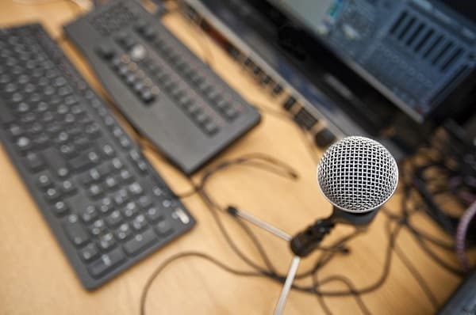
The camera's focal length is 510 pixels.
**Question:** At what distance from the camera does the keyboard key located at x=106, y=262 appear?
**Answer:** Approximately 45.7 cm.

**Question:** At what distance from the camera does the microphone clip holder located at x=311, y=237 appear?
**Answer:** Approximately 45.4 cm.

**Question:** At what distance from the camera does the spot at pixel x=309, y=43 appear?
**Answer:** Approximately 58.5 cm.

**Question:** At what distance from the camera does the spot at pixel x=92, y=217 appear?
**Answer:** Approximately 47.0 cm.

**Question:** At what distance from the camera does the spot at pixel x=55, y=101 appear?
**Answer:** Approximately 53.7 cm.

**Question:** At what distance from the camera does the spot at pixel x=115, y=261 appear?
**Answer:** Approximately 45.8 cm.

